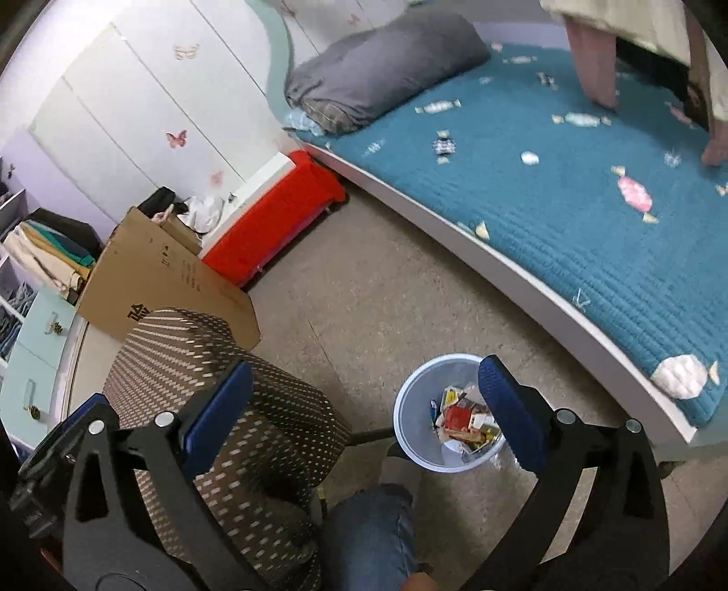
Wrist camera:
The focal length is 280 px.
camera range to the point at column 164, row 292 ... 90.4 cm
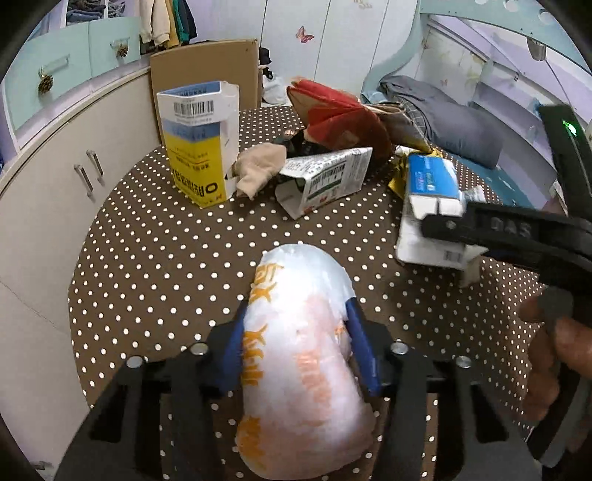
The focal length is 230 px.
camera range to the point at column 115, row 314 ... 11.0 cm
